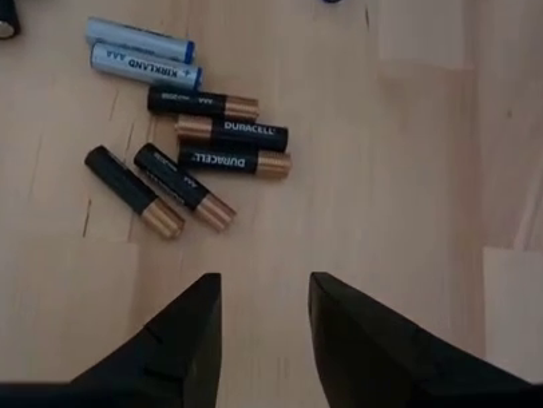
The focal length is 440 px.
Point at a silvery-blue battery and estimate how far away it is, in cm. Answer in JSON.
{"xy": [149, 43], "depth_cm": 16.8}
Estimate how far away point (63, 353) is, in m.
0.152
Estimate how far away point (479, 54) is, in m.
0.195
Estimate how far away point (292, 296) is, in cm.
16.5
